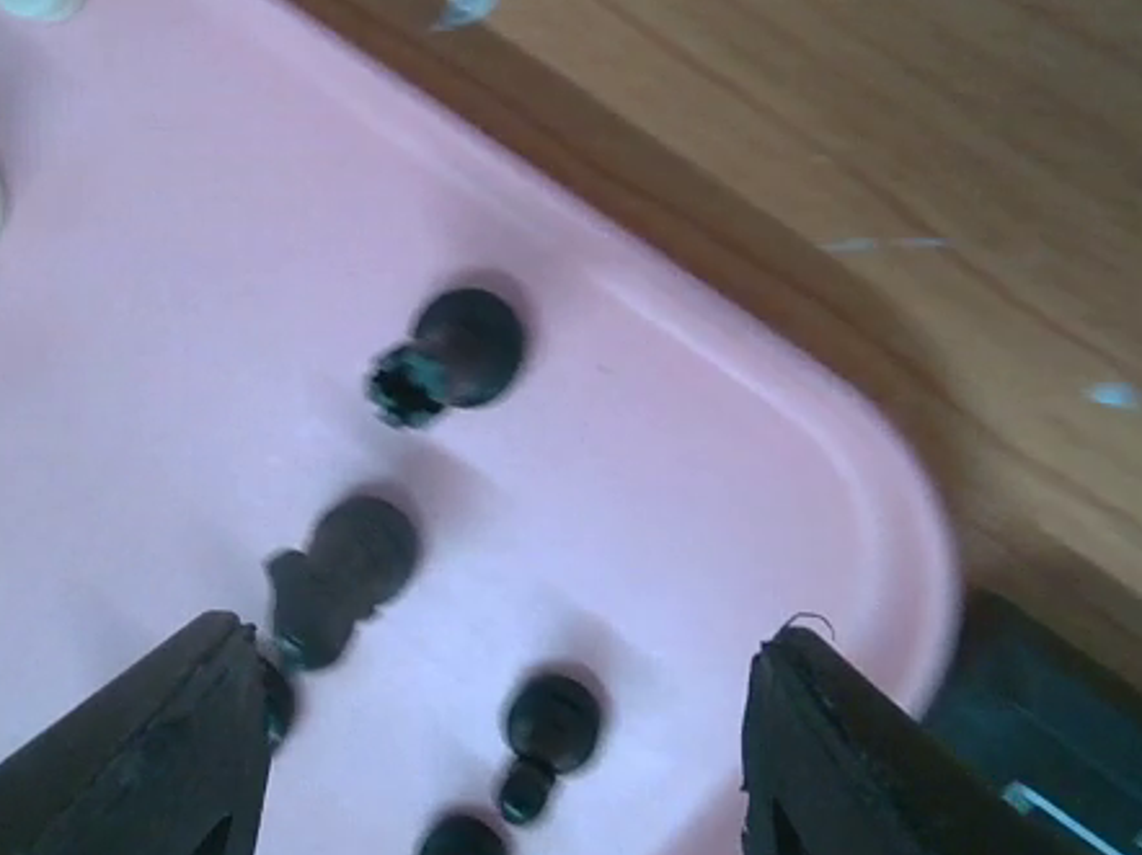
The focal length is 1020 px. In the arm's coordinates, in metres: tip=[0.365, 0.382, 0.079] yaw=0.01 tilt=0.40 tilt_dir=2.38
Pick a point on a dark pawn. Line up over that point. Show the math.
Dark pawn: at (360, 559)
Going straight down, the gripper lands at: (629, 487)
Gap right in the image ≈ -0.039 m
Gap up in the image ≈ -0.012 m
Image right, in the arm's axes = (cos(yaw), sin(yaw)) = (cos(0.01), sin(0.01)) = (1.000, 0.010)
Image up, in the arm's axes = (-sin(yaw), cos(yaw)) = (-0.010, 1.000)
Move = gap right · image right + gap up · image up = -0.039 · (1.000, 0.010) + (-0.012) · (-0.010, 1.000) = (-0.039, -0.012) m
Goal = tip + move = (0.365, 0.382) + (-0.039, -0.012) = (0.326, 0.370) m
Distance to move = √((-0.039)² + (-0.012)²) = 0.041 m
Lined up to begin with (within 0.02 m)? 0.041 ≥ 0.02, so no
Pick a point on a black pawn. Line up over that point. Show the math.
Black pawn: at (556, 719)
Going straight down, the gripper lands at: (629, 487)
Gap right in the image ≈ -0.009 m
Gap up in the image ≈ -0.036 m
Image right, in the arm's axes = (cos(yaw), sin(yaw)) = (cos(0.01), sin(0.01)) = (1.000, 0.010)
Image up, in the arm's axes = (-sin(yaw), cos(yaw)) = (-0.010, 1.000)
Move = gap right · image right + gap up · image up = -0.009 · (1.000, 0.010) + (-0.036) · (-0.010, 1.000) = (-0.009, -0.036) m
Goal = tip + move = (0.365, 0.382) + (-0.009, -0.036) = (0.356, 0.346) m
Distance to move = √((-0.009)² + (-0.036)²) = 0.037 m
Lined up to begin with (within 0.02 m)? 0.037 ≥ 0.02, so no
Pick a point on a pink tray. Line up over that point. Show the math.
Pink tray: at (246, 205)
Going straight down, the gripper lands at: (629, 487)
Gap right in the image ≈ -0.062 m
Gap up in the image ≈ 0.040 m
Image right, in the arm's axes = (cos(yaw), sin(yaw)) = (cos(0.01), sin(0.01)) = (1.000, 0.010)
Image up, in the arm's axes = (-sin(yaw), cos(yaw)) = (-0.010, 1.000)
Move = gap right · image right + gap up · image up = -0.062 · (1.000, 0.010) + 0.040 · (-0.010, 1.000) = (-0.062, 0.039) m
Goal = tip + move = (0.365, 0.382) + (-0.062, 0.039) = (0.303, 0.421) m
Distance to move = √((-0.062)² + 0.039²) = 0.073 m
Lined up to begin with (within 0.02 m)? 0.073 ≥ 0.02, so no
